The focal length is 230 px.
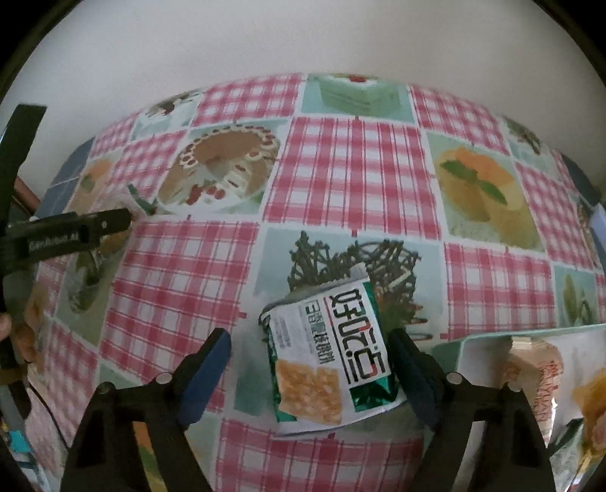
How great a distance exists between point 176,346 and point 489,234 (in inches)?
8.99

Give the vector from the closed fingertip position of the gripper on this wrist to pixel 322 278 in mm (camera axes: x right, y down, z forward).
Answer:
(8, -30, 3)

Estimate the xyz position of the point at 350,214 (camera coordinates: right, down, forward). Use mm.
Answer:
(28, -34, 146)

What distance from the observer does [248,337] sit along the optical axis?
0.400ft

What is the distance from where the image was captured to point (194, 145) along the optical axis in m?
0.192

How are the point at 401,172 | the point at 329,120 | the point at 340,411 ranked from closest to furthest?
1. the point at 340,411
2. the point at 401,172
3. the point at 329,120

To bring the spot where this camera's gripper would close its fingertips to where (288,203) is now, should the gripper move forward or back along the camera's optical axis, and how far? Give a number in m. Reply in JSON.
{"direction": "forward", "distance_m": 0.025}

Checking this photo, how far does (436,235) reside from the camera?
13.6 centimetres

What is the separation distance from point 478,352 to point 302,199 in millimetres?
148

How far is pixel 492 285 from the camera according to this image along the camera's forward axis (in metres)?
0.119

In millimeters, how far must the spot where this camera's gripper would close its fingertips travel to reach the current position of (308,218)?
70

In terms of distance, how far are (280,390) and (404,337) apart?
2.28 inches

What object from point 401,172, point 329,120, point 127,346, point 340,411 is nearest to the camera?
point 340,411

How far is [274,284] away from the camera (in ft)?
0.436

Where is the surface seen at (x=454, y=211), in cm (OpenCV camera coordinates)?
(10.8, -4.0, 14.2)

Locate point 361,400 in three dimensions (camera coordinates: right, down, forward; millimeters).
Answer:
(22, 54, 81)

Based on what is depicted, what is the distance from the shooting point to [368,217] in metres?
0.145

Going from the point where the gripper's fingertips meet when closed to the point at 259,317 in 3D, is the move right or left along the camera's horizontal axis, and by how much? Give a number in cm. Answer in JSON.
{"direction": "left", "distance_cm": 2.8}

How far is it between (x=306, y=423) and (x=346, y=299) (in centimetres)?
5.7

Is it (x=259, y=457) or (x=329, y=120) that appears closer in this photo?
(x=259, y=457)

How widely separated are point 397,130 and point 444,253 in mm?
122

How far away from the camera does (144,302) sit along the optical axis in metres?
0.135

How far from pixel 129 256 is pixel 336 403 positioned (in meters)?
0.185

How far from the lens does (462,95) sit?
0.188 meters

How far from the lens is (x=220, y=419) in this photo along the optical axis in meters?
0.104

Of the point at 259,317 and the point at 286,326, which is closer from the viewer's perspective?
the point at 286,326

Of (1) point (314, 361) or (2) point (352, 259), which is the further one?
(2) point (352, 259)
